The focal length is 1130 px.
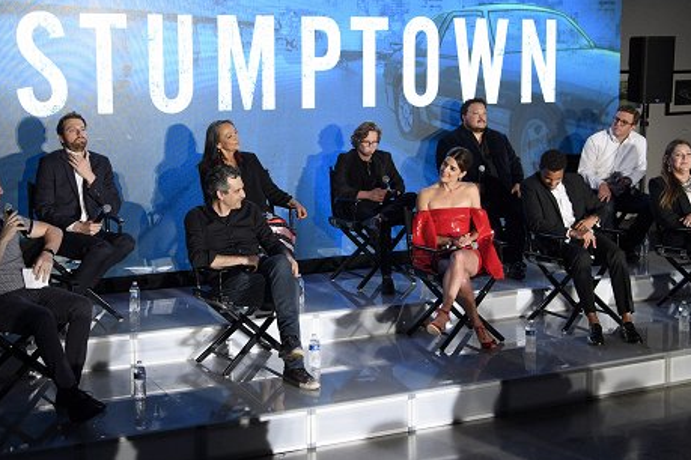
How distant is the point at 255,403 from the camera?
220 inches

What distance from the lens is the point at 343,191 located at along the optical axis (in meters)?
7.50

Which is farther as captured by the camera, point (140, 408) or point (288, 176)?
point (288, 176)

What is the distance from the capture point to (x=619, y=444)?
5557 millimetres

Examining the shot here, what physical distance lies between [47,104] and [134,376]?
7.98ft

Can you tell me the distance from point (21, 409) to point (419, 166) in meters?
3.90

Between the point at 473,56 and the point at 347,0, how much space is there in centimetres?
114

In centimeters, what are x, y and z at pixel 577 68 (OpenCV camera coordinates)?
(186, -130, 905)

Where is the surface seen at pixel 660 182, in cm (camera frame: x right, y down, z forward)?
(207, -31, 742)

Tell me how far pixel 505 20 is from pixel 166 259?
319cm

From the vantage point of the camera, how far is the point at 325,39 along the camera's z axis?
26.3 feet

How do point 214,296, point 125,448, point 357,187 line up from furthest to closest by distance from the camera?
point 357,187 > point 214,296 > point 125,448

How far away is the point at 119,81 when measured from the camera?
7.37m

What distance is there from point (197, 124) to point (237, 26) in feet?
2.36

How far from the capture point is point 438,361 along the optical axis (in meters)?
6.37

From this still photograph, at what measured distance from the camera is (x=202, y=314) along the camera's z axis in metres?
6.86

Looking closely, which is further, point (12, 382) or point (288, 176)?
point (288, 176)

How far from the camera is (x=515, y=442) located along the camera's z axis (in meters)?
5.59

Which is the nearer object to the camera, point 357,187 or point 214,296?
point 214,296

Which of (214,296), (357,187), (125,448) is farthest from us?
(357,187)

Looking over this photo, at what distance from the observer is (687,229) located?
23.9 ft

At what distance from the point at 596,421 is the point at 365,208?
7.44 feet

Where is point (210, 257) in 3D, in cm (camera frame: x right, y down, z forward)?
(-73, 15, 609)
